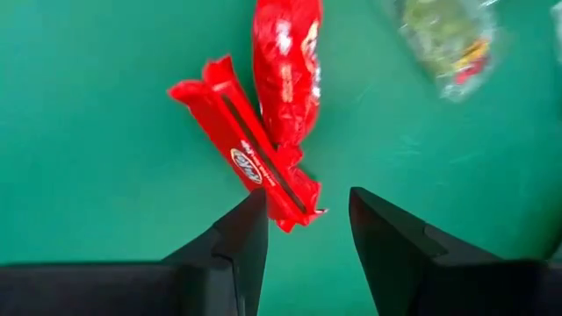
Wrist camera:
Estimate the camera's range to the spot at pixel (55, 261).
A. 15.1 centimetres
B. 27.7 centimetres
A
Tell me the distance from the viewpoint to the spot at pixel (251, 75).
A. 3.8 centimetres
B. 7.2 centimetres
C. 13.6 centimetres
C
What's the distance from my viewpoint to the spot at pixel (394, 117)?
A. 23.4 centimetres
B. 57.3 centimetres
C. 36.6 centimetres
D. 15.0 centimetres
D
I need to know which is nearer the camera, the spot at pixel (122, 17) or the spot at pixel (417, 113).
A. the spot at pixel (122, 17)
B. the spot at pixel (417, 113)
A
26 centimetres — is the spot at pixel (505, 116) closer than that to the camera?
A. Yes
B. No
A
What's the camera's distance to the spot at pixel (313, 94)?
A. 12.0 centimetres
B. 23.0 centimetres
A
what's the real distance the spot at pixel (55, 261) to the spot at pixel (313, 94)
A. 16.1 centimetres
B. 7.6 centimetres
A
